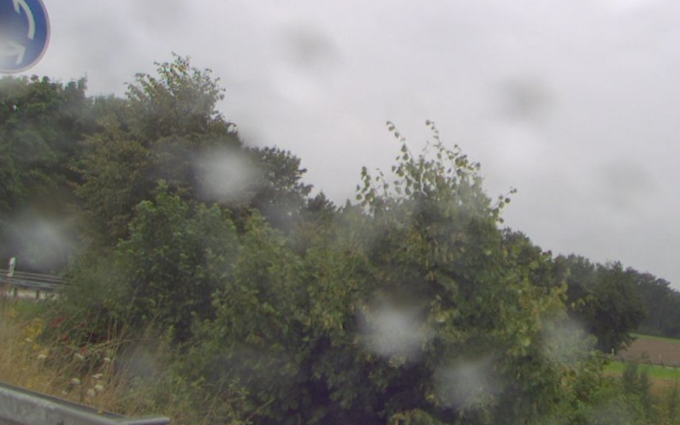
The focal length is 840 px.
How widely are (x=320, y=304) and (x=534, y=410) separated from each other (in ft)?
7.25

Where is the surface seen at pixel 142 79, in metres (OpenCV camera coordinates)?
(-4.61, -2.97, 20.28)

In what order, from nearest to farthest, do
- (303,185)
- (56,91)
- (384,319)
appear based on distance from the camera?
(56,91) → (384,319) → (303,185)

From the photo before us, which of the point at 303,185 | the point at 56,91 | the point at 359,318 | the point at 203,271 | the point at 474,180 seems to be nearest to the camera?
the point at 56,91

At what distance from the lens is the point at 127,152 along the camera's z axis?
19.4 meters

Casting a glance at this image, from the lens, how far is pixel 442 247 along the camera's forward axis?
800cm

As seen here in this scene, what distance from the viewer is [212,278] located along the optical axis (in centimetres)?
1227

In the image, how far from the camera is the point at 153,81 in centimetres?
2063

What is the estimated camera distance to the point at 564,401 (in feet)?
25.4

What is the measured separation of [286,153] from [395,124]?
58069 millimetres

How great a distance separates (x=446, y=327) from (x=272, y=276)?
91.4 inches

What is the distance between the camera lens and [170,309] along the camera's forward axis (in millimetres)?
12473

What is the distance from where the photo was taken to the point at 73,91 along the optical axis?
19.0 feet

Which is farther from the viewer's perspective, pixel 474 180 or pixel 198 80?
pixel 198 80

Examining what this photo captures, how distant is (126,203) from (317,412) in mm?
11497

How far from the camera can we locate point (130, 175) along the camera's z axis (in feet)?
63.0

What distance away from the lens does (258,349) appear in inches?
344

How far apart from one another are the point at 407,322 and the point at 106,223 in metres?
12.8

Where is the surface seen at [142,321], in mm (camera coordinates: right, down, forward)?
(-3001, 1590, 12848)

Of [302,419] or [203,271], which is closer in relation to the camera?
[302,419]

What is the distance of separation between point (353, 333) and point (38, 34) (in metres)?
3.66

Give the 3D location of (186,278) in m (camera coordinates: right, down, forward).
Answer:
(-2.26, 0.94, 12.45)

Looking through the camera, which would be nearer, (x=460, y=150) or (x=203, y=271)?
(x=460, y=150)
